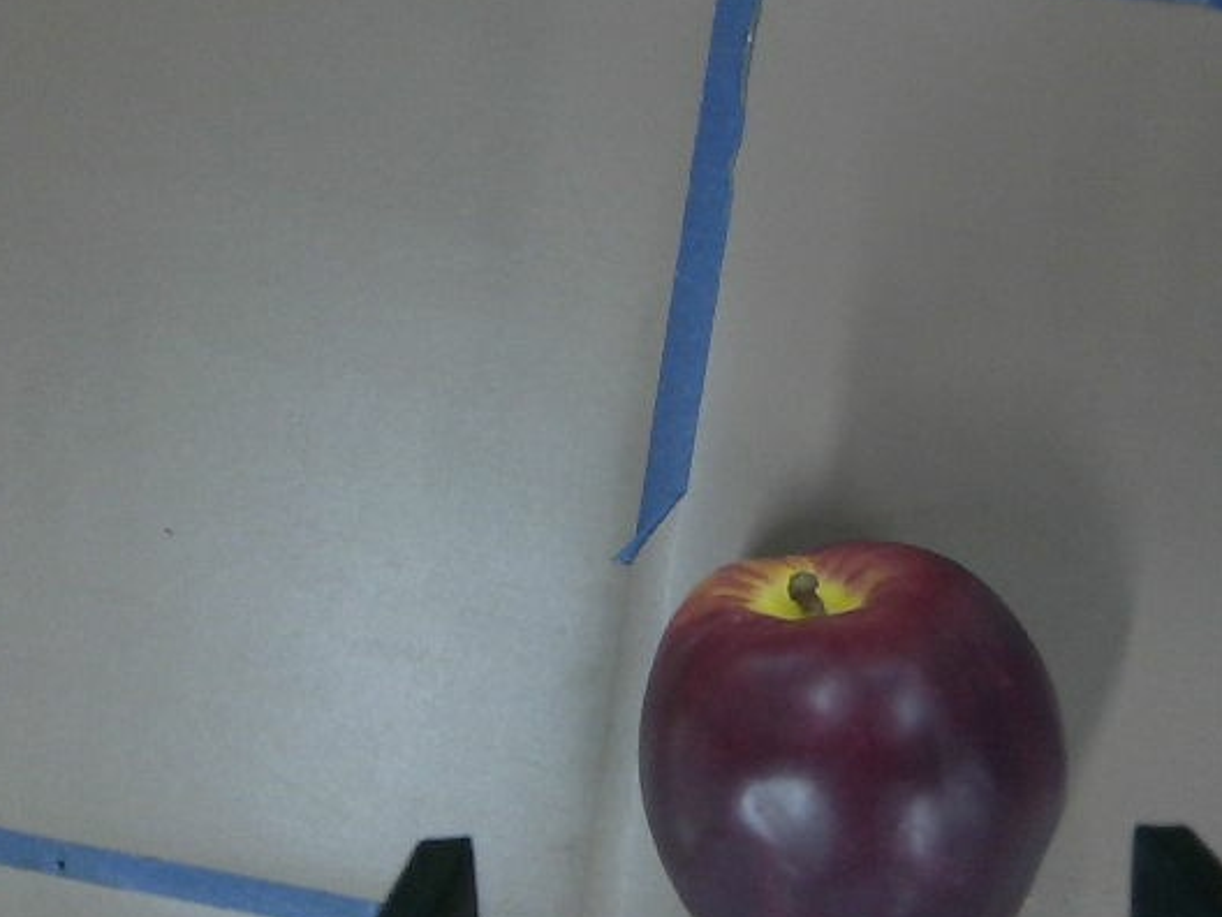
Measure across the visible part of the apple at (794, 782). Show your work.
Real span ≈ 8.2 cm
Opposite edges: (642, 782), (1065, 782)
Apparent span = 1065 − 642 = 423 px
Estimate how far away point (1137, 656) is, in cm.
23.7
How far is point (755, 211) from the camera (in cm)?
23.0
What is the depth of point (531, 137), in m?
0.232
